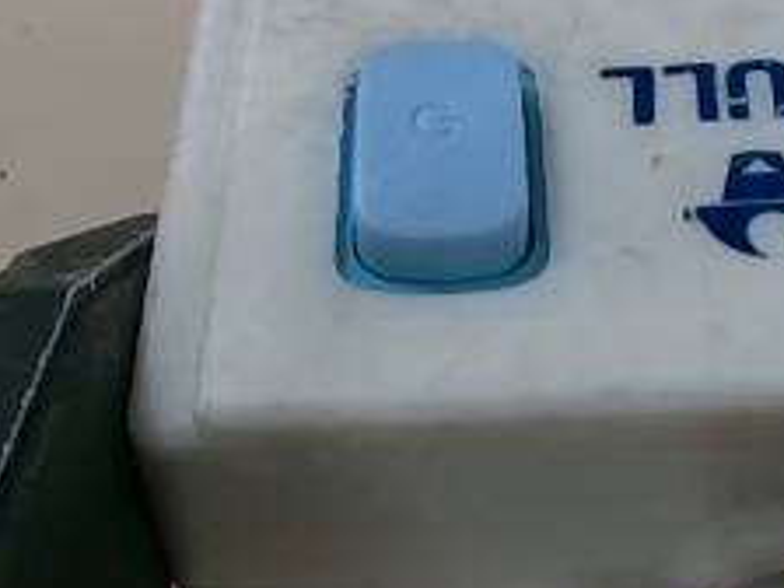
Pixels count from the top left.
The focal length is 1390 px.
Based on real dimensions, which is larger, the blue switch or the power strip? The power strip
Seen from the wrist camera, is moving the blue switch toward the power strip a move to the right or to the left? Right
